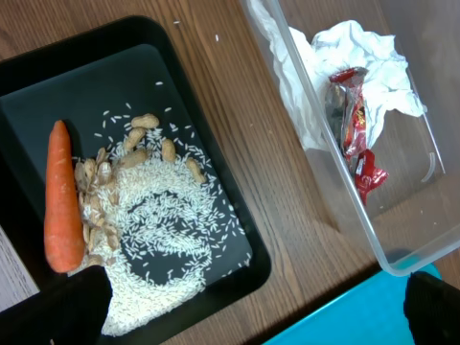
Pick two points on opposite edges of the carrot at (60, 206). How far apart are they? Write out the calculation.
Actual span ≈ 12.8 cm
Endpoints: (53, 128), (67, 271)
Span in pixels = √((67 − 53)² + (271 − 128)²) = 144 px
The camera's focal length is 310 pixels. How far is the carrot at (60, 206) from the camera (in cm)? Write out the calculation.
Depth = focal length × actual span / span in pixels = 310 × 12.8 / 144 = 27.6 cm
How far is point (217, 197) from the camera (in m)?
0.325
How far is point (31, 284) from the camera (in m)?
0.290
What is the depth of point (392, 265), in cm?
27.0
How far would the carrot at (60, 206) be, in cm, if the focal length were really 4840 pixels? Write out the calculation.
Depth = focal length × actual span / span in pixels = 4840 × 12.8 / 144 = 430.2 cm
